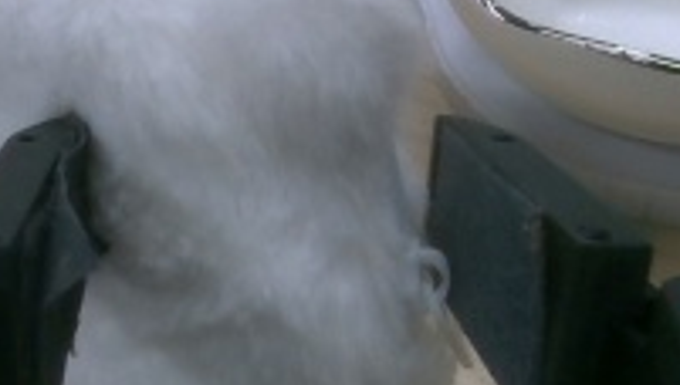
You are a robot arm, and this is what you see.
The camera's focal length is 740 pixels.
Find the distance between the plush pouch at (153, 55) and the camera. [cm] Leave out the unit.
9.9
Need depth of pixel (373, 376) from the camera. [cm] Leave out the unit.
10.9
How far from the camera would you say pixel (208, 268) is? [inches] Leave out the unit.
4.1
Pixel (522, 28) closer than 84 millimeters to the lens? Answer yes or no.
no
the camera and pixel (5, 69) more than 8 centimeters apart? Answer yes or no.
yes
